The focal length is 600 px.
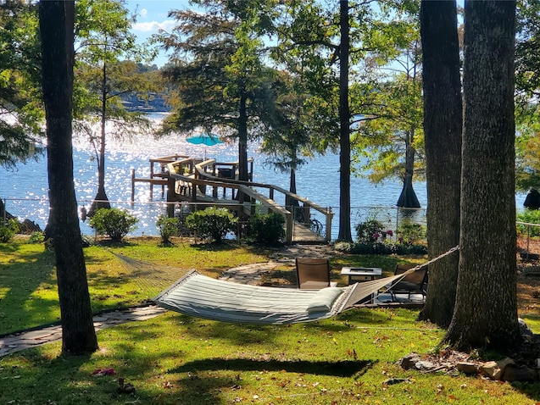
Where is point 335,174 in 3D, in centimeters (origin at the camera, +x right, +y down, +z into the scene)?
(792, -345, 7307)

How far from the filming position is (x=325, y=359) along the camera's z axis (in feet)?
22.2

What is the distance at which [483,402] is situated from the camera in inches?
191

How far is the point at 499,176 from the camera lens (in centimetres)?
588

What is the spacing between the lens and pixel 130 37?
68.2ft

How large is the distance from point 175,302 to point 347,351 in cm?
214

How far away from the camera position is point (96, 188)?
54.2 m

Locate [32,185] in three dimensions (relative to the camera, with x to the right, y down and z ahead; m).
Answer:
(-20.40, -1.42, 51.74)

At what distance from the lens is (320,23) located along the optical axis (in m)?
17.8

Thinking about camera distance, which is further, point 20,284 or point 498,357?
point 20,284

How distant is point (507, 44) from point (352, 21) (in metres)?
12.7

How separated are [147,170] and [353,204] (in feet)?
121

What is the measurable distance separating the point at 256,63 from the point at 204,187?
14.2m

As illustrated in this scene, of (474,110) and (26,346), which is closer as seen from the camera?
(474,110)

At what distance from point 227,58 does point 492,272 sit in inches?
807

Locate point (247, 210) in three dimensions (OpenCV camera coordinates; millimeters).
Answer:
(-737, 269, 20140)

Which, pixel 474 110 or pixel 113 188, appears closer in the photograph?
pixel 474 110

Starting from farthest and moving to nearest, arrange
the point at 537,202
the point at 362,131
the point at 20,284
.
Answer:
the point at 537,202, the point at 362,131, the point at 20,284

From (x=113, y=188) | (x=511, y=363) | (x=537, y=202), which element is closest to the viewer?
(x=511, y=363)

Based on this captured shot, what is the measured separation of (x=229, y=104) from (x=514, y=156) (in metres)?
20.7

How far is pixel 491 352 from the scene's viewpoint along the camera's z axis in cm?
576

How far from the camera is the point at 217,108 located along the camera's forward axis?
25608mm

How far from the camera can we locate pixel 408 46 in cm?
1885
